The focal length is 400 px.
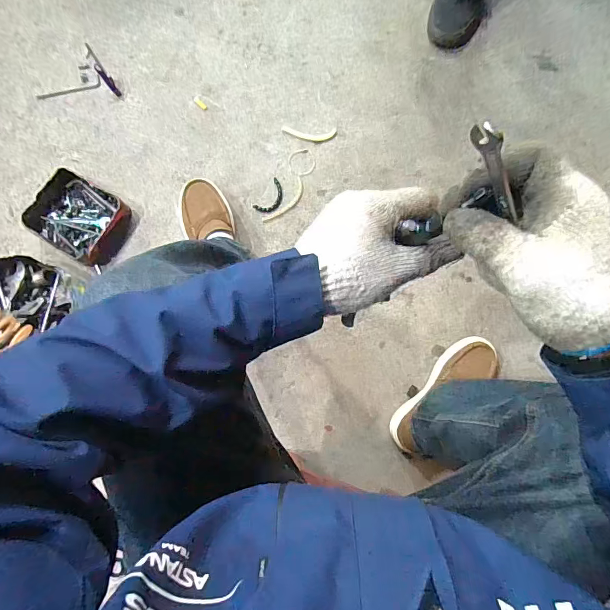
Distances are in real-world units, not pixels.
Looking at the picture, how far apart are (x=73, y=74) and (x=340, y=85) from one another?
22.60 inches

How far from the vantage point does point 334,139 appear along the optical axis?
0.885m

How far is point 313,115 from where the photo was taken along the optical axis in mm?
886

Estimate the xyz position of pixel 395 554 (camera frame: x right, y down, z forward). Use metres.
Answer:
(0.052, 0.143, 0.228)

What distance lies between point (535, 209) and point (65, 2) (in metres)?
1.078

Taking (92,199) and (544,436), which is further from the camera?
(92,199)

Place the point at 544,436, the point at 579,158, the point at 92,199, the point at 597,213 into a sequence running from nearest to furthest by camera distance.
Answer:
the point at 597,213, the point at 544,436, the point at 92,199, the point at 579,158

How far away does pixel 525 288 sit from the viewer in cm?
24.4

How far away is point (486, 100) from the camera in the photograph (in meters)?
0.911

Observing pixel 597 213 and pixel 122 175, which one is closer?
pixel 597 213

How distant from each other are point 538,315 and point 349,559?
0.599 ft

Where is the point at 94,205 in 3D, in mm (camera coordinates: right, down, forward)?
(-435, -206, 827)

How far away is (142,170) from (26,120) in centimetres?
26.6

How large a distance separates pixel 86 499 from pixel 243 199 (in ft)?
2.374

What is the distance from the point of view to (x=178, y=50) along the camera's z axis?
87.8 centimetres

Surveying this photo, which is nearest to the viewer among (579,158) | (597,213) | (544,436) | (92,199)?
(597,213)

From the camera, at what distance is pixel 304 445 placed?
833 mm

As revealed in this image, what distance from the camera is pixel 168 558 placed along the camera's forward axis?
0.210 m

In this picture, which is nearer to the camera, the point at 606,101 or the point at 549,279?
the point at 549,279

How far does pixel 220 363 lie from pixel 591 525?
356 millimetres

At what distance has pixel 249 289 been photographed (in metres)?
0.281

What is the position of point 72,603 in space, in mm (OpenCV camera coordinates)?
(-109, 139, 187)

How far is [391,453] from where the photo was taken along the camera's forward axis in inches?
32.54
